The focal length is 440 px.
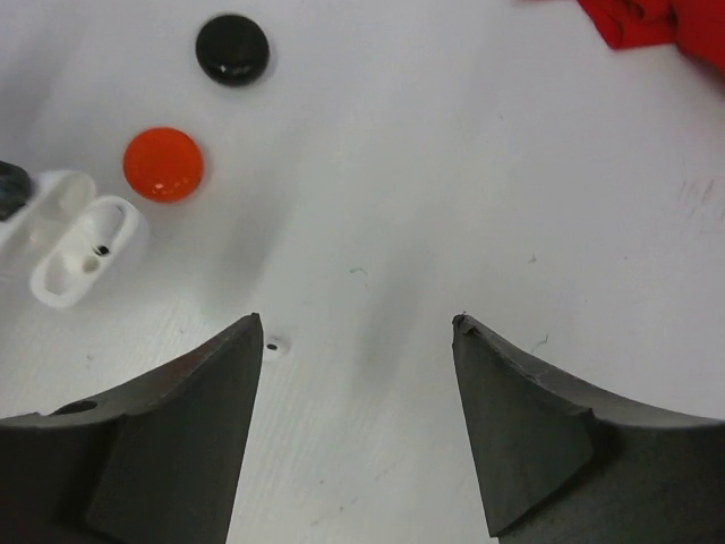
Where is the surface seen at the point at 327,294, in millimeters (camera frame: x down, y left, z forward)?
(14, 23, 294)

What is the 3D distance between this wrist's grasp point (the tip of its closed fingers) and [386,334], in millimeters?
148

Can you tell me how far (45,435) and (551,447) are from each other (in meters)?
0.072

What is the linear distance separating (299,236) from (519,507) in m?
0.233

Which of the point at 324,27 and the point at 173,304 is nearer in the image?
the point at 173,304

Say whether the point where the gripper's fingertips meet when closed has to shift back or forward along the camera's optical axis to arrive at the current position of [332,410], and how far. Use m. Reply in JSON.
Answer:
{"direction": "forward", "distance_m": 0.135}

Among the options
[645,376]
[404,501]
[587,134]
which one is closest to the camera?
[404,501]

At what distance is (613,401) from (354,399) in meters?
0.223

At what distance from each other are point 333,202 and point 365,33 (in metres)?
0.130

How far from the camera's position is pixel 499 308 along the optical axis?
0.997 feet

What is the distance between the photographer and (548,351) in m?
0.303

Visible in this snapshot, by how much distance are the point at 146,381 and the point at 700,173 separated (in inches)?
15.74

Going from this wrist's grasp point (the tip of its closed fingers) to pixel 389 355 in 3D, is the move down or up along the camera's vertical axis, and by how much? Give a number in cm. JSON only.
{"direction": "down", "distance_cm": 3.7}

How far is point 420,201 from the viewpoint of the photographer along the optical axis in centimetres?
30.9

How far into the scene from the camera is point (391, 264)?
0.301 m

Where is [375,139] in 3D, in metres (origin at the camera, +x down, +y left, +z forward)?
(-0.094, -0.009, 0.312)

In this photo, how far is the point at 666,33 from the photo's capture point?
1.105ft

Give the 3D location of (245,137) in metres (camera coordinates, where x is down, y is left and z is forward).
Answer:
(-0.093, 0.080, 0.303)

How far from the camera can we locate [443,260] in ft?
1.000

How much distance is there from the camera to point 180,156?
0.278m

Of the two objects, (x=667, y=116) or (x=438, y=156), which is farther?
(x=667, y=116)

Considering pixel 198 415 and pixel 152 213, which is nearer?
pixel 198 415

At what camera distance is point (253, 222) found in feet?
0.970

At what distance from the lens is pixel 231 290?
28.8 centimetres

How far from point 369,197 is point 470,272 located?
87 mm

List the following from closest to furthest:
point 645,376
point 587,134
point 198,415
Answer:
point 198,415
point 645,376
point 587,134

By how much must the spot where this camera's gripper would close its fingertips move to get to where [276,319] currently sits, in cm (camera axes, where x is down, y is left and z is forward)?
(1.3, 5.4, 13.9)
